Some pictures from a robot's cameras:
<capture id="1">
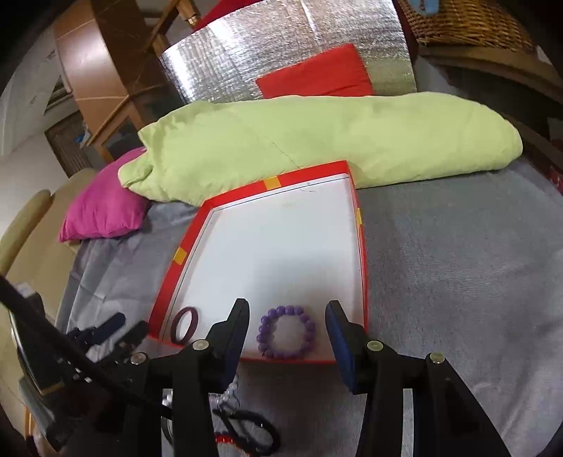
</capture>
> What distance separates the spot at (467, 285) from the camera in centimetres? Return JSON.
{"estimate_cm": 15.0}
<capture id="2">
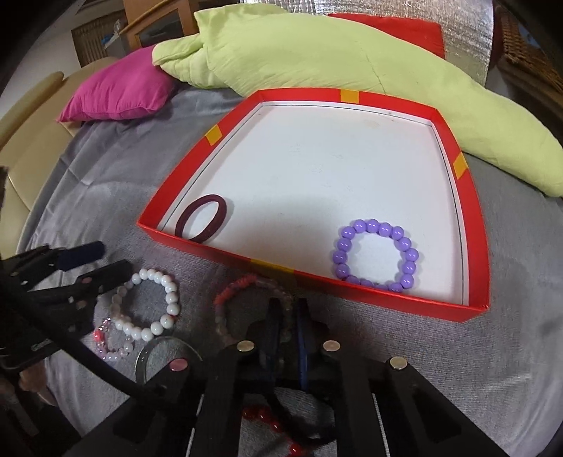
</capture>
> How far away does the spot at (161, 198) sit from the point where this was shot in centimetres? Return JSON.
{"estimate_cm": 17.9}
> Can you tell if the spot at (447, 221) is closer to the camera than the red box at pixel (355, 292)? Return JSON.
{"estimate": false}
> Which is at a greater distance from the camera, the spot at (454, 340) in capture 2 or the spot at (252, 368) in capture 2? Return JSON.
{"estimate": "spot at (454, 340) in capture 2"}
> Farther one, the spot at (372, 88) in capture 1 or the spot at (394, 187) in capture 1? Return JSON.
{"estimate": "spot at (372, 88) in capture 1"}
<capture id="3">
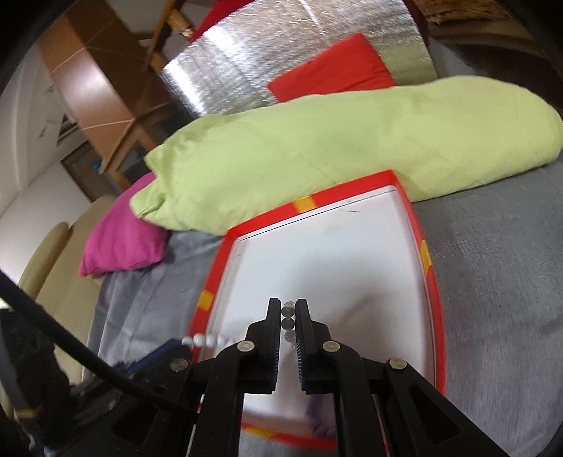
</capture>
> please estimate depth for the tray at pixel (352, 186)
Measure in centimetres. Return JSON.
{"estimate_cm": 24.9}
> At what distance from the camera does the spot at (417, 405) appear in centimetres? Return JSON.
{"estimate_cm": 5.0}
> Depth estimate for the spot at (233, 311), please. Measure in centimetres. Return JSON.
{"estimate_cm": 26.1}
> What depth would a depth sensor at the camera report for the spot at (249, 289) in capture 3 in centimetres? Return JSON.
{"estimate_cm": 27.0}
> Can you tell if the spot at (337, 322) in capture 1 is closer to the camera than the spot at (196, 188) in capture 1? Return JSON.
{"estimate": true}
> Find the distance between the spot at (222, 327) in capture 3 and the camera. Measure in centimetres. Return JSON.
{"estimate_cm": 25.4}
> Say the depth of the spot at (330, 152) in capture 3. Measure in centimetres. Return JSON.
{"estimate_cm": 24.0}
